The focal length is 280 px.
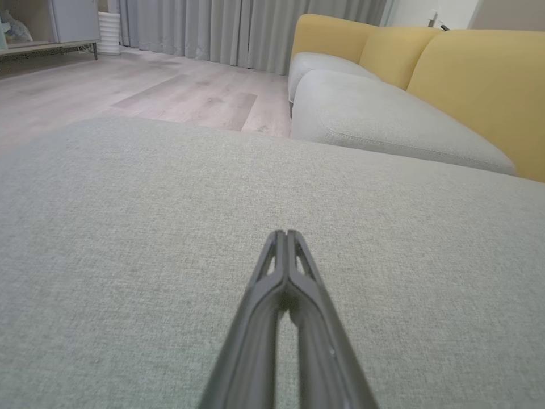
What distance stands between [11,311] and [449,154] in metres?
0.79

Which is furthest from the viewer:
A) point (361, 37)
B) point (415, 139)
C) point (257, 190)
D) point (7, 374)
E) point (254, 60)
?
point (254, 60)

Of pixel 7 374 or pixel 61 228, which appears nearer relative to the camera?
pixel 7 374

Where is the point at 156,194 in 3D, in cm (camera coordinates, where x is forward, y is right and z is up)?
(24.6, -10.1, 0.9)

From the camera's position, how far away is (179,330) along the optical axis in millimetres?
150

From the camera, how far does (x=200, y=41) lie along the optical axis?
337.5 cm

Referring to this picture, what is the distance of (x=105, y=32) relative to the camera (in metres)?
2.68

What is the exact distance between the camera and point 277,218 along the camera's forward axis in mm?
237

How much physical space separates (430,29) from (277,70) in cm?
226.1

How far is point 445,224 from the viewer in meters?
0.26

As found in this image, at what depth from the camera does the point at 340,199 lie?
27.5cm

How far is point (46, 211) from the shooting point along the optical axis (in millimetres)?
215

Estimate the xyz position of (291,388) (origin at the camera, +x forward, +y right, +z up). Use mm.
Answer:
(131, 9, -91)

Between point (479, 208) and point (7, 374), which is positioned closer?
point (7, 374)

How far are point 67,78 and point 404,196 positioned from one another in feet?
7.73

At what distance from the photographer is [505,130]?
31.49 inches

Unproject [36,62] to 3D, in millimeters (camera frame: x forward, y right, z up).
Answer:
(2132, -1806, 1088)

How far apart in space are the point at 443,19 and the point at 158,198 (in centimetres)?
239.9

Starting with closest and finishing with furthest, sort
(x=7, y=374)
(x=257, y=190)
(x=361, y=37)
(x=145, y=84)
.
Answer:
(x=7, y=374) → (x=257, y=190) → (x=145, y=84) → (x=361, y=37)

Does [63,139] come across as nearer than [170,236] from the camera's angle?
No

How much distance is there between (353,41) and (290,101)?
3.961 ft

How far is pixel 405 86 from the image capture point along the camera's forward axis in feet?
5.19

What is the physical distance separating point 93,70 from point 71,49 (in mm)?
787
